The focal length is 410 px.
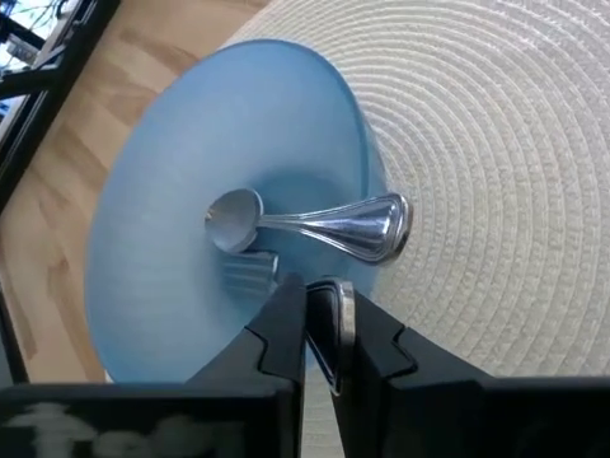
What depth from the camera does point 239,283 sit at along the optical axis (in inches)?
8.82

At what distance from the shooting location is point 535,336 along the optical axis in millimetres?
156

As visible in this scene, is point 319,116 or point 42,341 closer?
point 319,116

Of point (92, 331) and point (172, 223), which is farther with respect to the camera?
point (172, 223)

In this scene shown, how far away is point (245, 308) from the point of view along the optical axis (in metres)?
0.22

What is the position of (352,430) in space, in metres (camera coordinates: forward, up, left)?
(0.081, -0.039, -0.009)

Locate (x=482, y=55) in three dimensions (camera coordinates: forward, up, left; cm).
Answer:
(20.0, 8.2, -8.4)

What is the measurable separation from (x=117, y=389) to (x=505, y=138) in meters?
0.19

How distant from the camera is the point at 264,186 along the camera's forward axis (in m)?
0.22

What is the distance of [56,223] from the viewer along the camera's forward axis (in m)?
0.40

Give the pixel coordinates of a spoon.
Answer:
(303, 223)

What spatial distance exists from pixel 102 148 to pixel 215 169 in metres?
0.22

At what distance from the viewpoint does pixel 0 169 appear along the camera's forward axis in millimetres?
487

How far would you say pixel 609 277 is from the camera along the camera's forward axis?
0.15m

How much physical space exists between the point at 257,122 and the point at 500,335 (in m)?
0.15

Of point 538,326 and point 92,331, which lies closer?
point 538,326

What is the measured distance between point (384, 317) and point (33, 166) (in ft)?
1.75

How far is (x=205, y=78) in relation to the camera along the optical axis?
0.697 ft
